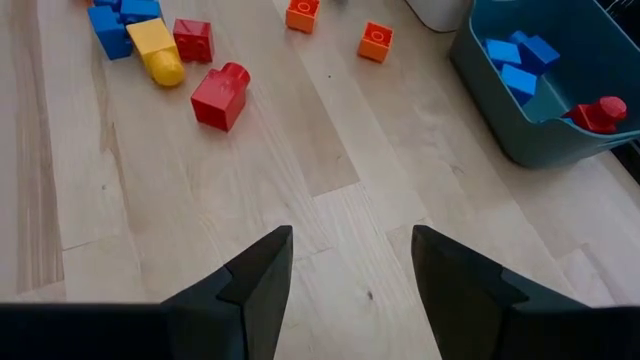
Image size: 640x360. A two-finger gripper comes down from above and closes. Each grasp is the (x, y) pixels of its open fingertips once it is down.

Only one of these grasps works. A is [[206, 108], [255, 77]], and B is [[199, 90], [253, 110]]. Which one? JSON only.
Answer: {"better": "B", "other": "finger_hits_object"}

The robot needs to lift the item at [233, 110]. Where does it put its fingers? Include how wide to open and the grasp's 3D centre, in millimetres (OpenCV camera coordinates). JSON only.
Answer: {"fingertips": [[180, 118], [265, 85]], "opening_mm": 85, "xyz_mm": [-90, -75, 298]}

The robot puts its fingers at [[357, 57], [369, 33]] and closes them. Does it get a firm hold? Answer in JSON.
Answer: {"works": true}

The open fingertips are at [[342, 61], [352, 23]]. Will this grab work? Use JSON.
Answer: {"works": false, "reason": "misses"}

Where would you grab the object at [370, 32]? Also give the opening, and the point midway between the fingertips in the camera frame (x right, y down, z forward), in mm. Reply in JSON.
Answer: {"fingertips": [[350, 40], [396, 56]], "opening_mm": 55, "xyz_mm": [58, -151, 364]}

